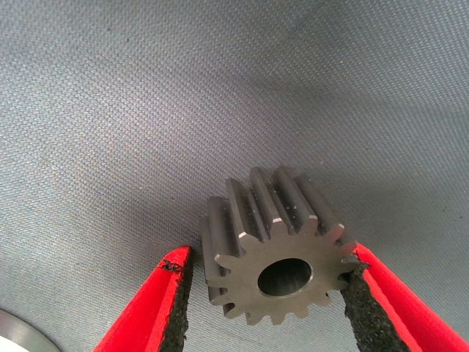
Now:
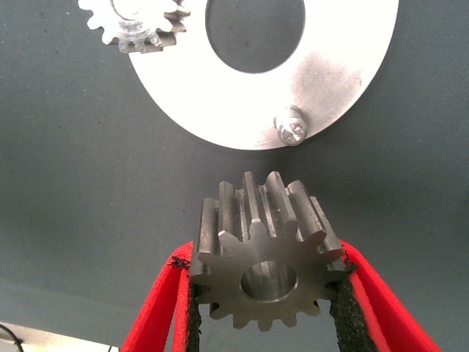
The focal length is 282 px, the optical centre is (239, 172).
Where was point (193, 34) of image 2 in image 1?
out of view
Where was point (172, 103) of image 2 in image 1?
out of view
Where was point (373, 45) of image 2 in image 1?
out of view
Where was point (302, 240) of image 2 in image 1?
on the gripper
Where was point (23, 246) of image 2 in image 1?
out of view
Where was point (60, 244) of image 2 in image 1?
out of view
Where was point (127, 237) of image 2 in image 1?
out of view
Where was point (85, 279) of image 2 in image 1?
out of view
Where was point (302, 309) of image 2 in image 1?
on the gripper
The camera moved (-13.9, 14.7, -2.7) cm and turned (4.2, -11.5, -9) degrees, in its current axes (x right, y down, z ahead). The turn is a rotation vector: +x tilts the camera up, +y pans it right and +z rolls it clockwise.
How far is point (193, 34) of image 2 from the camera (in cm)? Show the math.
In image 1: out of view, so can't triangulate
Depth by eye ≈ 14.4 cm
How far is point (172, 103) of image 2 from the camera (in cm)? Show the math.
In image 1: out of view, so can't triangulate
Depth by eye ≈ 15.9 cm
